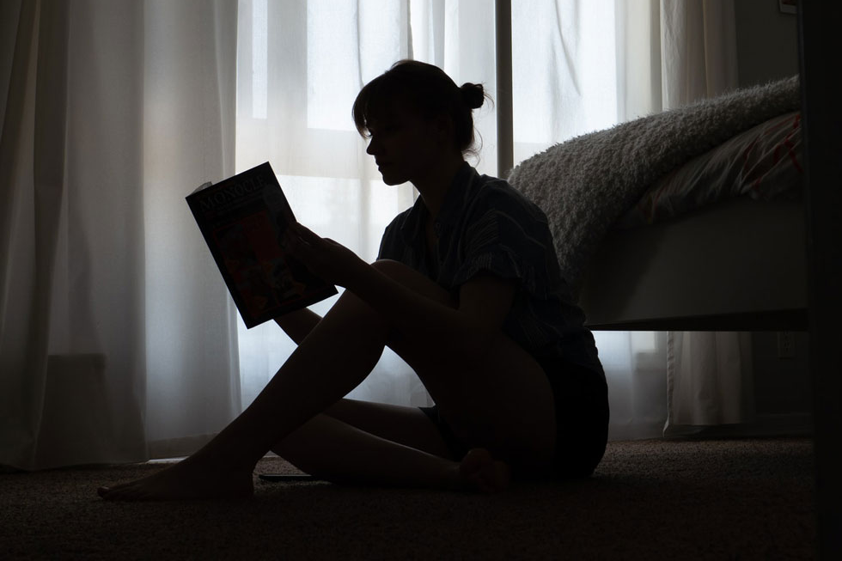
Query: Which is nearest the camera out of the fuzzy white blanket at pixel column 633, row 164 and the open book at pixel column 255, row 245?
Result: Going with the open book.
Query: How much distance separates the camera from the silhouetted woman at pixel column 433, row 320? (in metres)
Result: Roughly 2.308 m.
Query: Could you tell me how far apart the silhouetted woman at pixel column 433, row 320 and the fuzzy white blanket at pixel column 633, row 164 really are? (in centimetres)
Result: Approximately 68.8 cm.
